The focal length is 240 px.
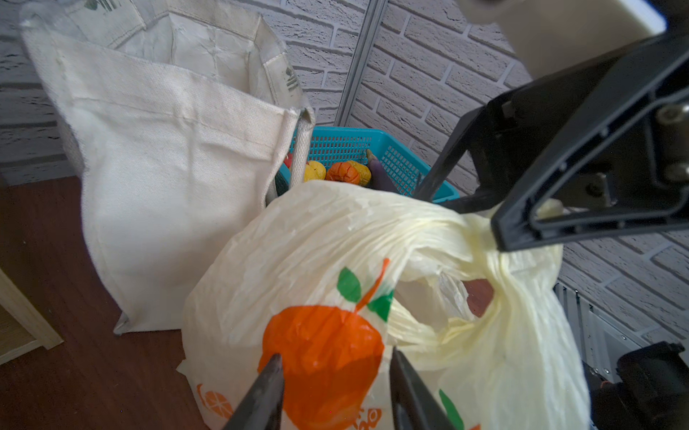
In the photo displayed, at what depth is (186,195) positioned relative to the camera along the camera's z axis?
182 millimetres

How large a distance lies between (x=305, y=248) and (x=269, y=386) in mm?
53

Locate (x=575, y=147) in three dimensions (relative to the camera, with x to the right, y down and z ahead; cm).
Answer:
(8.9, -2.4, 9.7)

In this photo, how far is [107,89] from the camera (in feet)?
0.429

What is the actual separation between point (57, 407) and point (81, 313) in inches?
3.29

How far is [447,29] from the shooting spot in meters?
0.590

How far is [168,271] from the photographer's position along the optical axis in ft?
0.698

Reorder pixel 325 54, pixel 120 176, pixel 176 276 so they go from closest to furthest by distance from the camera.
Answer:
pixel 120 176
pixel 176 276
pixel 325 54

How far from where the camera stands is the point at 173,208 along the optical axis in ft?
0.599

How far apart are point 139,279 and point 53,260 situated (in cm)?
17.2

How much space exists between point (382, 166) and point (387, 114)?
23.6cm

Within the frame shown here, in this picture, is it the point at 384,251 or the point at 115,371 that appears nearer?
the point at 384,251

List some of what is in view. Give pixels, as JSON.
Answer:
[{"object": "twisted handle", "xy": [447, 223]}]

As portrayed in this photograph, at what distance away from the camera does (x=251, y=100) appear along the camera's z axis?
0.488 feet

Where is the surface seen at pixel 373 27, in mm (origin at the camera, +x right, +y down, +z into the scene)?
(77, -471, 675)

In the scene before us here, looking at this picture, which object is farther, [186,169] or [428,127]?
[428,127]

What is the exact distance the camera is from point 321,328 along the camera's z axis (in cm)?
9.5

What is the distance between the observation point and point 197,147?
0.165 m
